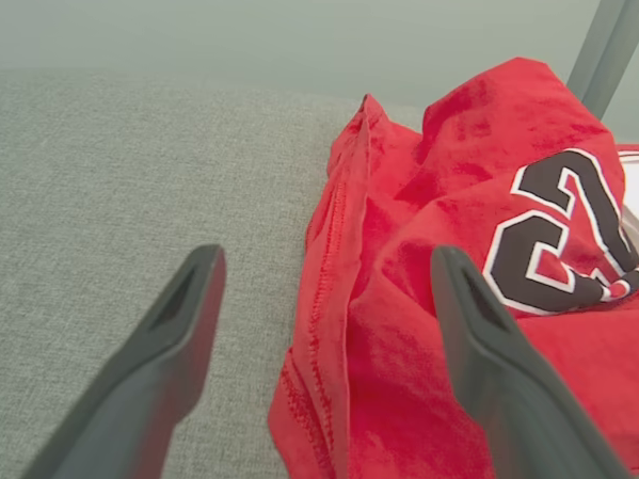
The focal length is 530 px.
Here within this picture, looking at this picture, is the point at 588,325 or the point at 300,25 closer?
the point at 588,325

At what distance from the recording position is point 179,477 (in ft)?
0.565

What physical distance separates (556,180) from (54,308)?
22.3cm

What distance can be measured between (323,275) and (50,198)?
6.44 inches

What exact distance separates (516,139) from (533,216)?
0.064 meters

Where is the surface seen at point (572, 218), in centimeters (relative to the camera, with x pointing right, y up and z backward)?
(10.8, 0.9, -22.4)

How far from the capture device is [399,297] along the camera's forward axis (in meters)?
0.170

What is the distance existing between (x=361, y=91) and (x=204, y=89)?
0.352m

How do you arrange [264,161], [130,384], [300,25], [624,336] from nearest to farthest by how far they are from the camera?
[130,384]
[624,336]
[264,161]
[300,25]

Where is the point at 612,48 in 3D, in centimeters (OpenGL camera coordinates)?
(38.2, 24.9, -67.5)

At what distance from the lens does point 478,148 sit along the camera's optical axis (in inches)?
10.59

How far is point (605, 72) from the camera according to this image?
0.695 m

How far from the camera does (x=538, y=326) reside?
202 mm

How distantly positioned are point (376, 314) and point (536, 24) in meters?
0.624

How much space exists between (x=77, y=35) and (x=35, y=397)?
0.649 metres

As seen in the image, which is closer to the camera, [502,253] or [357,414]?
[357,414]

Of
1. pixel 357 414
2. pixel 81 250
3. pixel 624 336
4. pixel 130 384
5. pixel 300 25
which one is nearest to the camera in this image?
pixel 130 384

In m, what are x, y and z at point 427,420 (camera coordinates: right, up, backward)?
(0.034, -0.057, -0.165)

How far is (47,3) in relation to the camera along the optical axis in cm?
66.8

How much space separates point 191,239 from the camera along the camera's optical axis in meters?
0.256

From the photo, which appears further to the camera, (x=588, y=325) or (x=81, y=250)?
(x=81, y=250)

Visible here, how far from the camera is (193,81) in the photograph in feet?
1.389

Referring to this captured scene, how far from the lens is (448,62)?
2.270 feet
